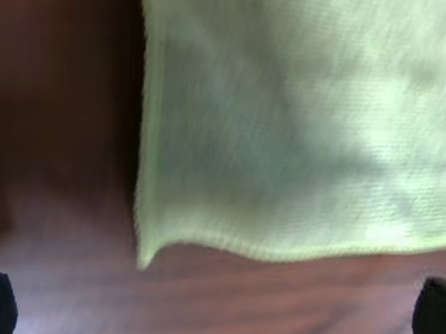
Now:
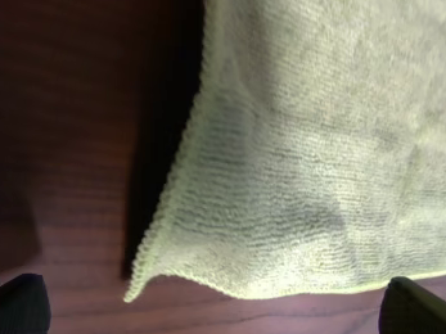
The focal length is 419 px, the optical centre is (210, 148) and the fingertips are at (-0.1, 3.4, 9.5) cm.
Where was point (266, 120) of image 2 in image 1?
[252, 73]
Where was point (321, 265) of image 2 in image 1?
[365, 221]
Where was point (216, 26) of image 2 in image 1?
out of view
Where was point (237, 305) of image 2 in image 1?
[277, 273]
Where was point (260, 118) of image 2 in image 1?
[241, 71]
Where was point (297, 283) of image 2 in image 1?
[335, 240]
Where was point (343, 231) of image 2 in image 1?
[389, 183]
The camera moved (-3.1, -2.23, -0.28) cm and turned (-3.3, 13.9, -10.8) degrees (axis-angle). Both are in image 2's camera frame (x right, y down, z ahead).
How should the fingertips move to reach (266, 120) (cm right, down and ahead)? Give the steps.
In image 1: (252, 73)
Lens distortion: small
Without the rotation = (252, 73) rotated by (3.3, -13.9, 10.8) degrees = (166, 47)
Shift in x = 166 - 266 = -100 px
Pixels from centre = 166 - 210 = -44 px
Depth = (focal length · move right - pixels from centre · move ahead) / shift = (419 · (-3.1) - (-44) · (-0.28)) / (-100) = (-1298.9 - 12.32) / (-100) = -1311.22 / (-100) = 13.1 cm
Right of the camera = (x - centre x) · depth / focal length = (266 - 210) · 13.1 / 419 = 1.8 cm
Down from the camera = (y - centre y) · depth / focal length = (120 - 148) · 13.1 / 419 = -0.9 cm
Offset = (right, down, depth) - fingertips = (1.8, -0.9, 13.1) - (-0.1, 3.4, 9.5) = (1.9, -4.3, 3.6) cm
Between the fingers? no
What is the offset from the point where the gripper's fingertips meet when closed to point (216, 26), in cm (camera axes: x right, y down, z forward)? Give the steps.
In image 1: out of view, so can't triangulate
Estimated depth ≈ 10.0 cm
Right of the camera = (x - centre x) · depth / focal length = (216 - 210) · 10.0 / 419 = 0.1 cm
Down from the camera = (y - centre y) · depth / focal length = (26 - 148) · 10.0 / 419 = -2.9 cm
Offset = (right, down, depth) - fingertips = (0.1, -2.9, 10.0) - (-0.1, 3.4, 9.5) = (0.2, -6.3, 0.5) cm
Between the fingers? no
